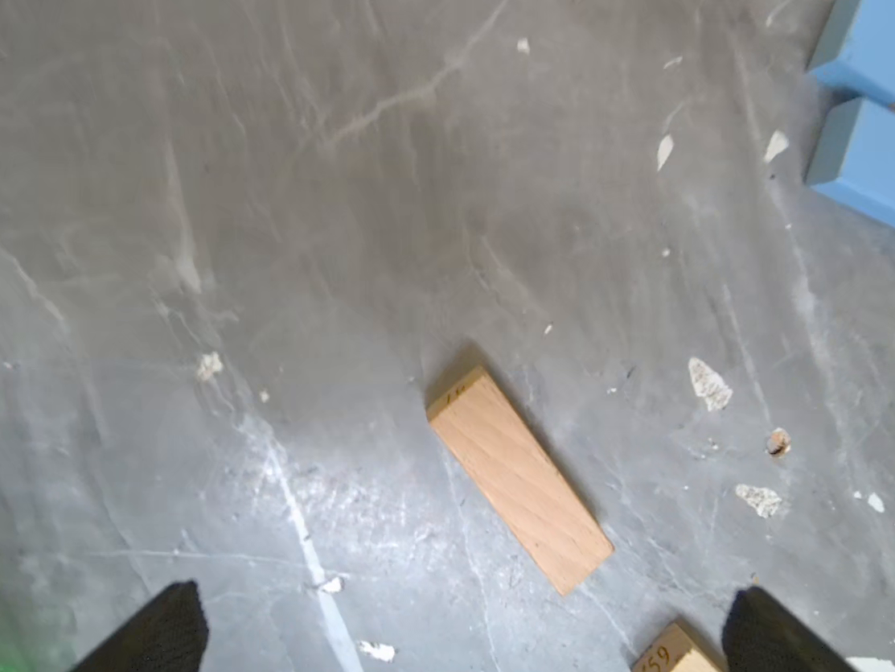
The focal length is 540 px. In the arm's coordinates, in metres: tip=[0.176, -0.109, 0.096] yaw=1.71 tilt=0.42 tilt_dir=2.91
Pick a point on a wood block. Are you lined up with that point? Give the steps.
Wood block: pixel (474, 418)
Going straight down, the gripper lands at: (410, 443)
Offset right in the picture ~ 0.019 m
Offset up in the picture ~ 0.012 m
Picture right, in the arm's axes = (cos(yaw), sin(yaw)) = (cos(1.71), sin(1.71)) = (-0.139, 0.990)
Picture up, in the arm's axes = (-sin(yaw), cos(yaw)) = (-0.990, -0.139)
Move = offset right * picture right + offset up * picture up = 0.019 * (-0.139, 0.990) + 0.012 * (-0.990, -0.139) = (-0.015, 0.017) m
Target = tip + move = (0.176, -0.109) + (-0.015, 0.017) = (0.161, -0.092) m
Distance to move = sqrt((-0.015)**2 + 0.017**2) = 0.023 m
Lined up (within 0.02 m)? 0.023 >= 0.02, so no
